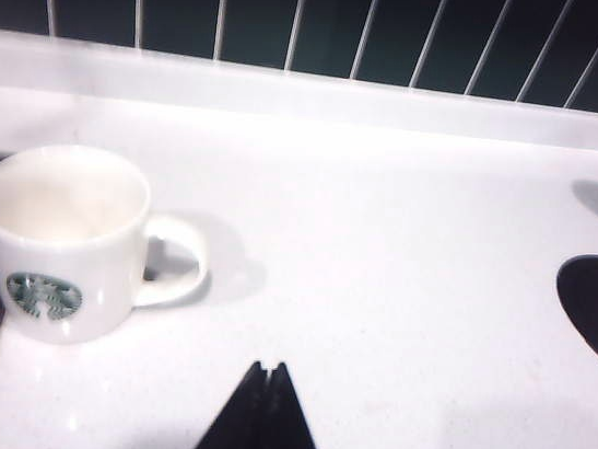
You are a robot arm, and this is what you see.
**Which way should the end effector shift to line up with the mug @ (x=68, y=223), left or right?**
Left, as far as I can tell.

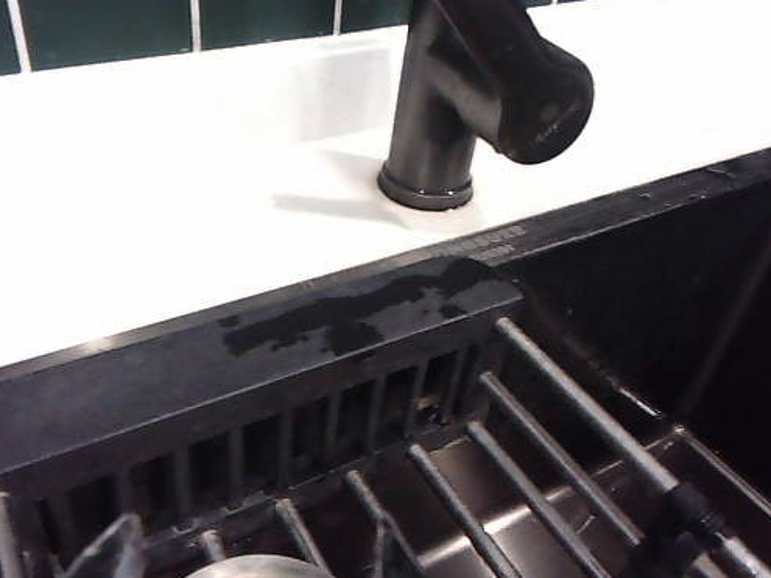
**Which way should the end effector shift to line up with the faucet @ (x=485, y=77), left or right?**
Right, as far as I can tell.

